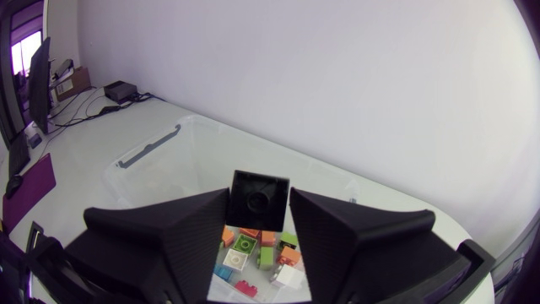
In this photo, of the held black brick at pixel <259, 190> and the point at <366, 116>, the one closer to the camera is the held black brick at pixel <259, 190>.
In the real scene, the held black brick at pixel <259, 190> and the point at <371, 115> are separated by 402 mm, point to point.
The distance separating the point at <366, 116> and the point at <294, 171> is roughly 286 mm.
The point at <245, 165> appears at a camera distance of 287 mm.
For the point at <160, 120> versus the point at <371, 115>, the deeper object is the point at <160, 120>.
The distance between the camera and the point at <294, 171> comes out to 251 mm.
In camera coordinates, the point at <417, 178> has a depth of 406 mm.
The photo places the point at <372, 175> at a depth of 477 mm.
